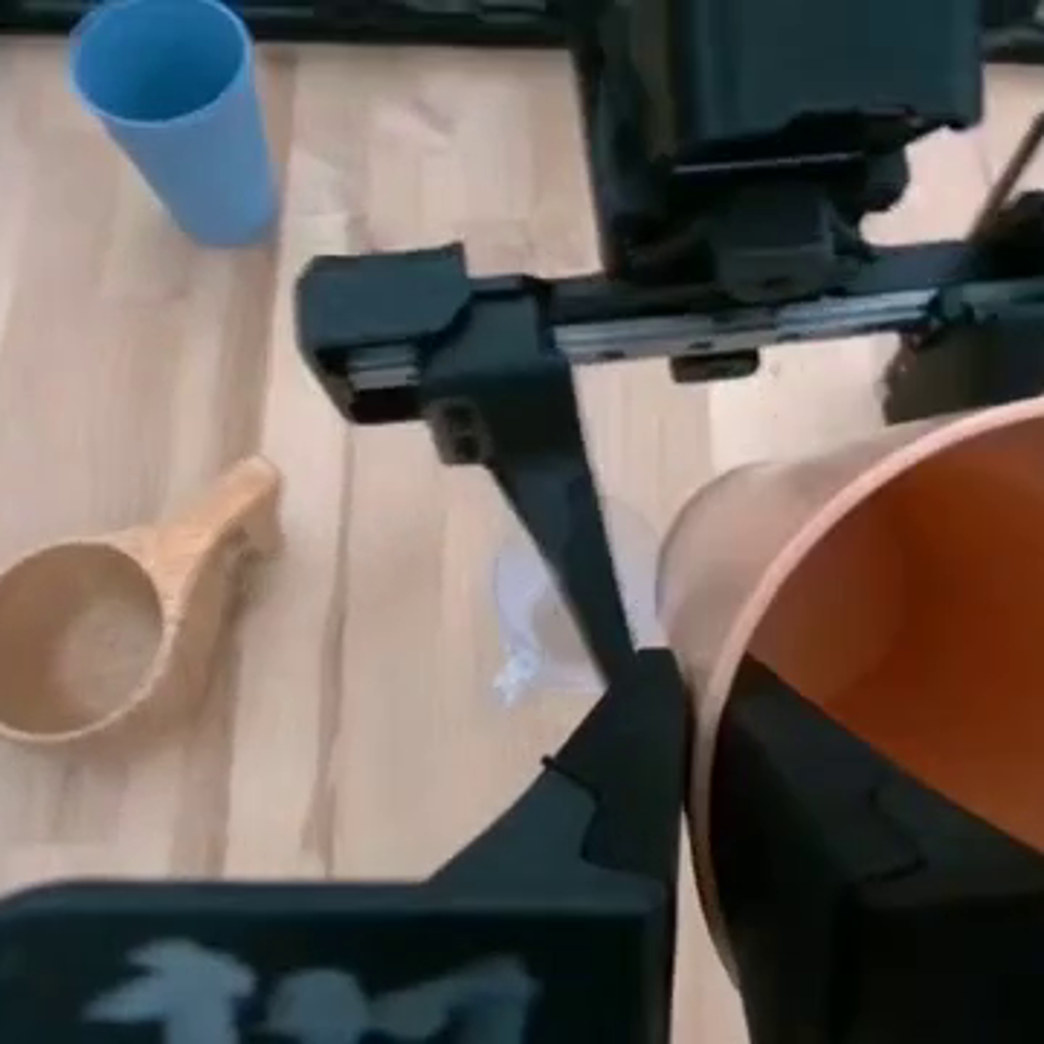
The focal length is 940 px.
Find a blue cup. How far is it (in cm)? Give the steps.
Position in the image: (163, 59)
Edges: (112, 134), (260, 109)
Apparent size = sqrt((260 - 112)**2 + (134 - 109)**2) = 150 px
Actual size ~ 6.7 cm
Depth = focal length * actual size / apparent size = 940 * 6.7 / 150 = 42.0 cm
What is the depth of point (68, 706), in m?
0.414
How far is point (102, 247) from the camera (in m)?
0.510
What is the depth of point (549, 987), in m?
0.035
